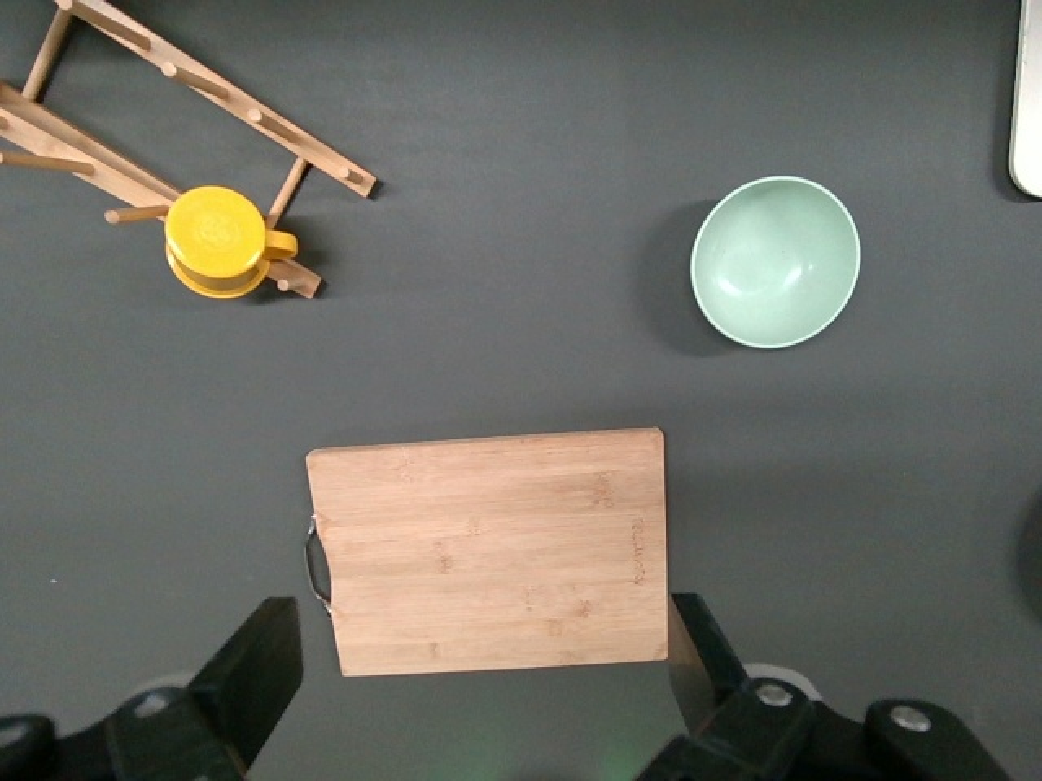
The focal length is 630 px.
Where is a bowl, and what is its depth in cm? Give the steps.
Location: (775, 256)
Endpoints: (774, 176), (774, 347)
Span in pixels = 347 - 176 = 171 px
True span: about 13.7 cm
Depth = focal length * true span / span in pixels = 630 * 13.7 / 171 = 50.5 cm
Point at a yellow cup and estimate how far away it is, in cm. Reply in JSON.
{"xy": [222, 248], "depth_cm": 45.3}
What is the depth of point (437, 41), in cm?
51.6
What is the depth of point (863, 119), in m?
0.526
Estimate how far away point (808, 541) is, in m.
0.611
